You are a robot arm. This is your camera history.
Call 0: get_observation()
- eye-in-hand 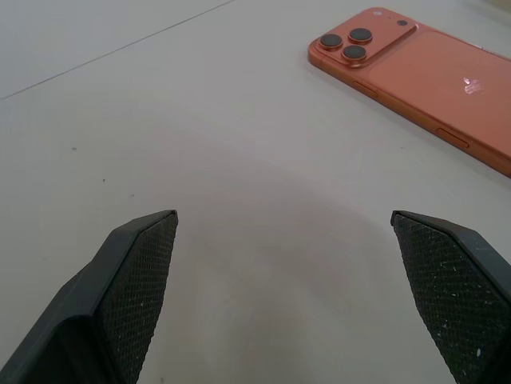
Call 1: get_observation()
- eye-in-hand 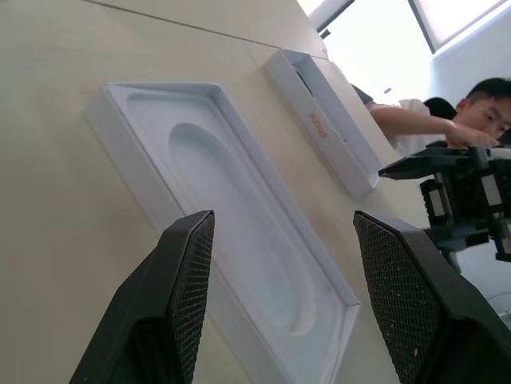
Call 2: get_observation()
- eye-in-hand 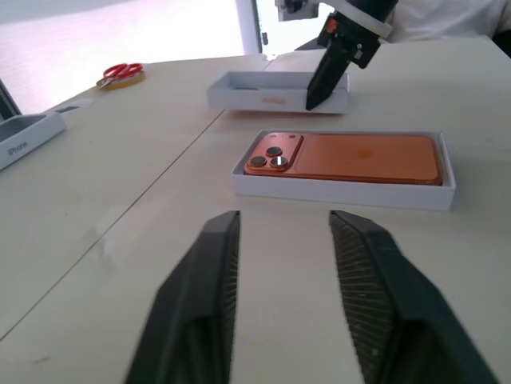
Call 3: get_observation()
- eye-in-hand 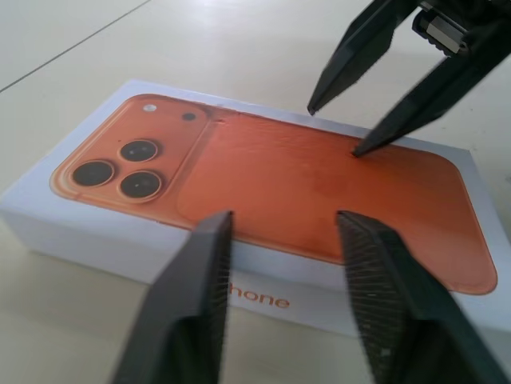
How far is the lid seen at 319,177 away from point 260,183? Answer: 1.0 inches.
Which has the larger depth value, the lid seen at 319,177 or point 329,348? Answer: The lid seen at 319,177.
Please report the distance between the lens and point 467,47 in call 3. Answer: 4.8 inches.
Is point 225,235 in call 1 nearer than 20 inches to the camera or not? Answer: Yes.
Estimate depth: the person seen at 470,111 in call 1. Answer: 37.8 inches.
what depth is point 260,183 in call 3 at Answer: 5.1 inches.
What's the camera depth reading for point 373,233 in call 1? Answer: 3.5 inches.
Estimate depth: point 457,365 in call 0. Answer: 2.7 inches.
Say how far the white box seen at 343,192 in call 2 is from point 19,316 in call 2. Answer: 10.0 inches.
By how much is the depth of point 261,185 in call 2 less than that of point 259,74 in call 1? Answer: 2.6 inches.
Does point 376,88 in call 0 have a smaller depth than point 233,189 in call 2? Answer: Yes.
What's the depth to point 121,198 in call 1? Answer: 5.6 inches.
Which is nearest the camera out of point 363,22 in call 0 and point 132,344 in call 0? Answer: Point 132,344 in call 0.
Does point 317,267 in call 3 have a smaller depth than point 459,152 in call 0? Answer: Yes.
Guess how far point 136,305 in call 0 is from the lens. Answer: 2.7 inches.
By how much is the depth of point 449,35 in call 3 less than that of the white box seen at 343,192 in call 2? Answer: 4.6 inches.
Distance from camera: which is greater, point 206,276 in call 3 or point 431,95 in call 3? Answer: Point 431,95 in call 3.
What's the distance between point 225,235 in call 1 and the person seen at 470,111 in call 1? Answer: 42.2 inches.
